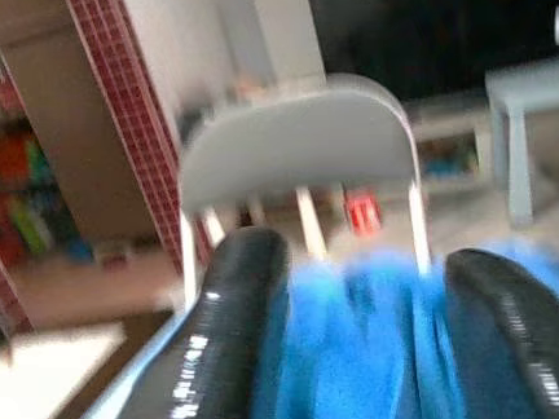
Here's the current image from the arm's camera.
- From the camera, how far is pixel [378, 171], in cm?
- 83 cm.
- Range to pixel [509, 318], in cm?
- 7 cm.
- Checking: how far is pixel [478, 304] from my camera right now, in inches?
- 3 in.
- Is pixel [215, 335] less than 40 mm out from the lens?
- No.
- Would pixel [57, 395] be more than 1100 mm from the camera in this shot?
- No.
